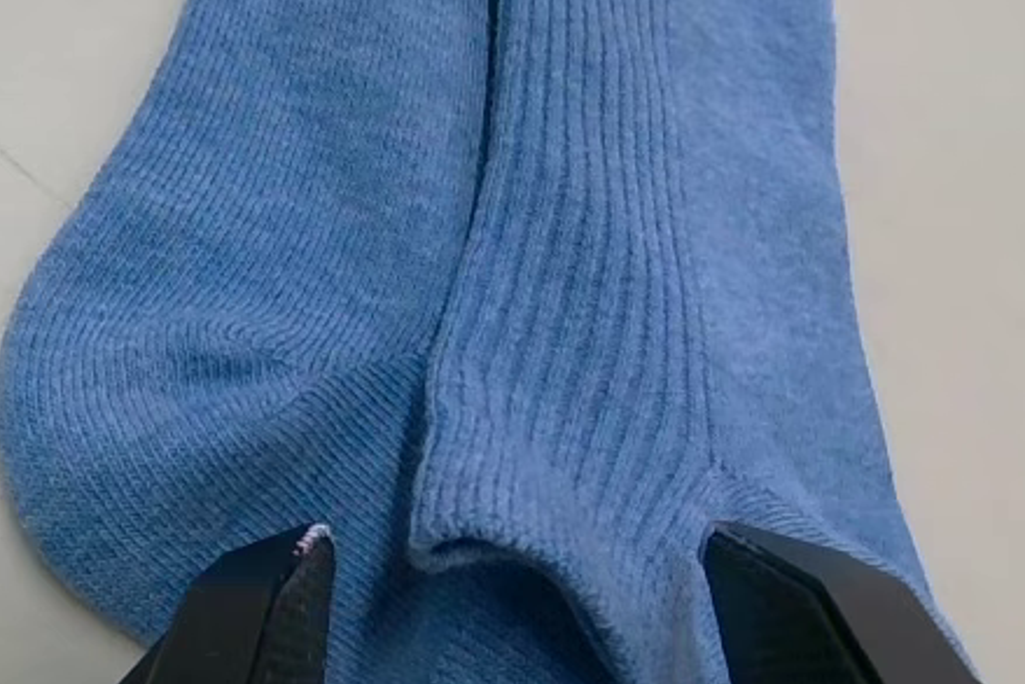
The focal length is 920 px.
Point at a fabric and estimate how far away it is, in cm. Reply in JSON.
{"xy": [451, 262], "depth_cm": 11.1}
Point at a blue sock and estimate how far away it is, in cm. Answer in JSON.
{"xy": [218, 346], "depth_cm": 9.6}
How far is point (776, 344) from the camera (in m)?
0.132
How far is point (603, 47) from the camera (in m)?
0.129
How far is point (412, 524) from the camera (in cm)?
9.2
